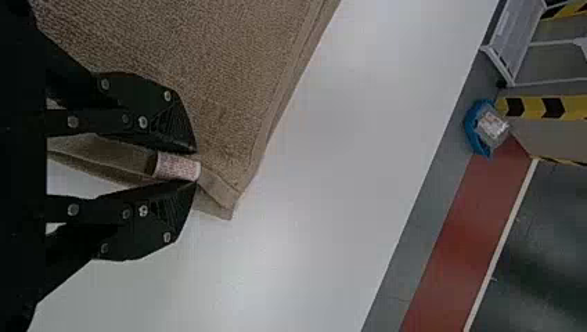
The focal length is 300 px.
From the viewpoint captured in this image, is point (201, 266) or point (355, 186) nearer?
point (201, 266)

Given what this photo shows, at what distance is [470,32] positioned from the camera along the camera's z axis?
0.34 m

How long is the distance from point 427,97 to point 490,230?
2.35 metres

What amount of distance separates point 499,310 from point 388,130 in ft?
10.11

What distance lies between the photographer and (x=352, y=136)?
0.916 ft

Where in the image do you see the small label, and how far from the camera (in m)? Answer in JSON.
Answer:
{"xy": [179, 166], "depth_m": 0.182}

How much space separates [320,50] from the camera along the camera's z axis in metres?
0.25

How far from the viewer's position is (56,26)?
0.15 metres

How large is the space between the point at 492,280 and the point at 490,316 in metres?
0.37

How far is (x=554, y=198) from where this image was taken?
9.057 ft

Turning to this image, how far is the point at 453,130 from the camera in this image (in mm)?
1749

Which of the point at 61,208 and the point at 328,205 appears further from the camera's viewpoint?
the point at 328,205

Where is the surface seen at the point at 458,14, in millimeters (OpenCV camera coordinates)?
(177, -165, 328)

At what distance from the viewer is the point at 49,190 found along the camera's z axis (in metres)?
0.17

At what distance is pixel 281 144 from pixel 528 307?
376.8cm

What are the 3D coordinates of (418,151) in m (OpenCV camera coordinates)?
(0.134, -0.015, 0.333)

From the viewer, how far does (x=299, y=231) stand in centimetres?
26.8

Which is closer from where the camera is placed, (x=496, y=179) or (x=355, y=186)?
(x=355, y=186)
